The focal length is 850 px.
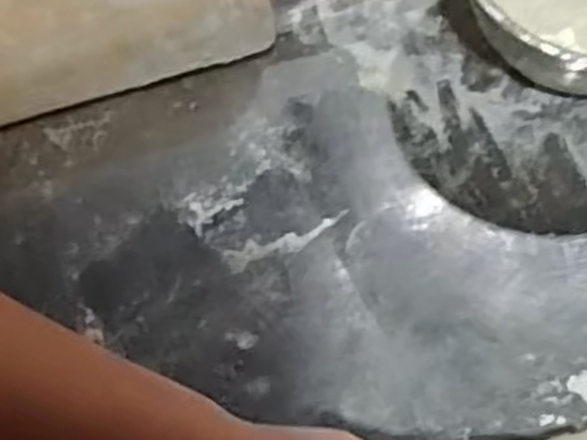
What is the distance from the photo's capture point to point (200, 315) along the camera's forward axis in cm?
50.4

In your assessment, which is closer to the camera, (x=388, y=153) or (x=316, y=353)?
(x=316, y=353)

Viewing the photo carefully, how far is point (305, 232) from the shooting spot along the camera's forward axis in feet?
1.74

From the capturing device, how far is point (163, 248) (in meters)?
0.52

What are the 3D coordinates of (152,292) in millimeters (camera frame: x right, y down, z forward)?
(-84, 44, 510)

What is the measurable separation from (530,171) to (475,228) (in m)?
0.06

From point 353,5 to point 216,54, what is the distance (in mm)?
117

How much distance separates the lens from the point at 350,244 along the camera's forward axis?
524 millimetres

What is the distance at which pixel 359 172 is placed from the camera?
544mm

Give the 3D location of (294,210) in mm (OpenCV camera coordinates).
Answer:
(2, -5, 535)

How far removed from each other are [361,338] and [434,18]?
23.3cm

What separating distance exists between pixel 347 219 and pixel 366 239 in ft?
0.06

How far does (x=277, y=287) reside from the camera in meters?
0.51

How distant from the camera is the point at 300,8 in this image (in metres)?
0.59

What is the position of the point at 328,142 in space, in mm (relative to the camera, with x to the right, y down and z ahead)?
(23, -49, 554)

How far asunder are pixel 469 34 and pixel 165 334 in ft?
0.96

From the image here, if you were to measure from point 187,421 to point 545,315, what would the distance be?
251mm

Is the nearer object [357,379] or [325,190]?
[357,379]

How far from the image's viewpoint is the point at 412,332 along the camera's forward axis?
0.50 meters

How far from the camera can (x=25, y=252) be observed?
517 millimetres
